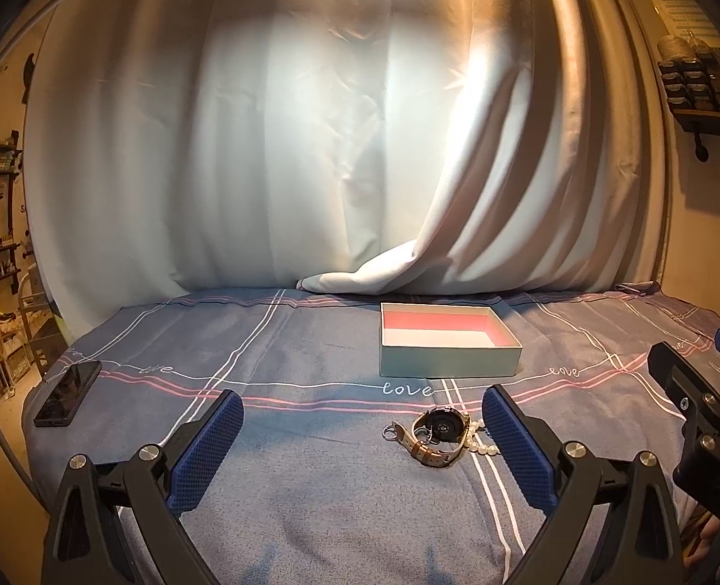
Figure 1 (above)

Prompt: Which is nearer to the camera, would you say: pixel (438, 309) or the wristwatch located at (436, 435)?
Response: wristwatch located at (436, 435)

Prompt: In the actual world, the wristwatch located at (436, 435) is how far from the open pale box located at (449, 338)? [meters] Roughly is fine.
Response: 0.25

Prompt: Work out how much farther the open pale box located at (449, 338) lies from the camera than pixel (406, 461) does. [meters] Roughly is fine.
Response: 0.26

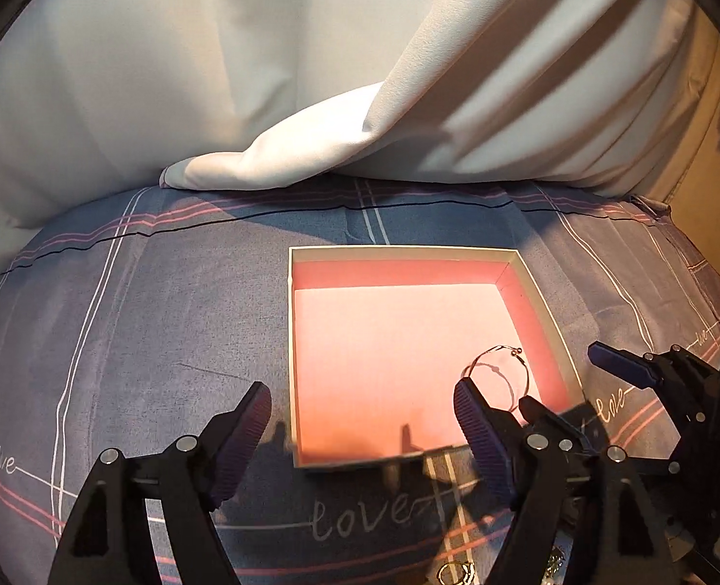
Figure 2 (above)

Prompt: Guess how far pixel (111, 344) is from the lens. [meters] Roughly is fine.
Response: 0.19

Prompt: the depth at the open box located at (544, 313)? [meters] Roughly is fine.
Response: 0.21

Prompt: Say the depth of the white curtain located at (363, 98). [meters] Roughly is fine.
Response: 0.19

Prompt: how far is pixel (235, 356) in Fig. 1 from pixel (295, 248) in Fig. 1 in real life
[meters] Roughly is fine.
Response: 0.30

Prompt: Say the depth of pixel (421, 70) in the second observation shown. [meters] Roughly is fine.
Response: 0.14

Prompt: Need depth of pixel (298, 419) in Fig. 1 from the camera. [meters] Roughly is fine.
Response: 0.29

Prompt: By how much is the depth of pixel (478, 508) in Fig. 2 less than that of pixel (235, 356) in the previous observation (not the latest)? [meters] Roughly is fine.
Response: 0.27

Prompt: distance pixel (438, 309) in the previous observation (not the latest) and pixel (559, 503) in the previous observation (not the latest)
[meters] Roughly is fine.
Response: 0.47

